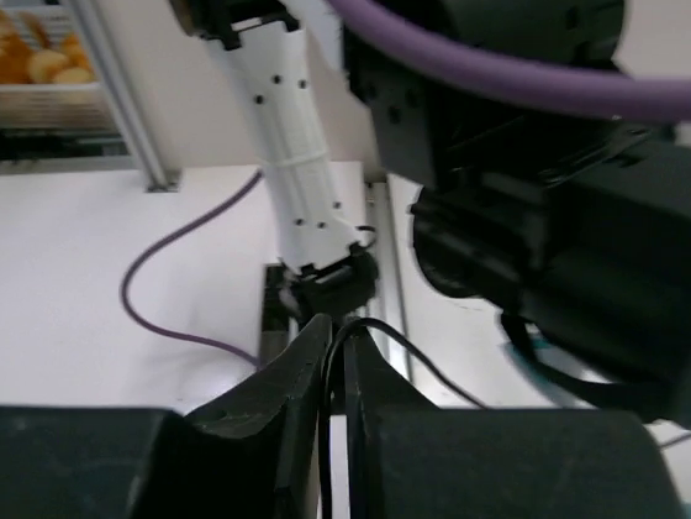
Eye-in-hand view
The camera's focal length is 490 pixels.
Input: Tell which is farther away: the surface at <649, 72> or the surface at <484, 476>.
a. the surface at <649, 72>
b. the surface at <484, 476>
Output: a
Input: Tell me the distance from the viewpoint to the surface at <205, 351>.
a. 35.2 centimetres
b. 22.6 centimetres
c. 54.9 centimetres
Output: c
Input: Check whether the distance from the camera to the surface at <190, 57> exceeds 30 centimetres.
a. No
b. Yes
Output: b
Input: Which is nearest the camera out of the surface at <273, 294> and the surface at <512, 121>?
a. the surface at <512, 121>
b. the surface at <273, 294>
Output: a
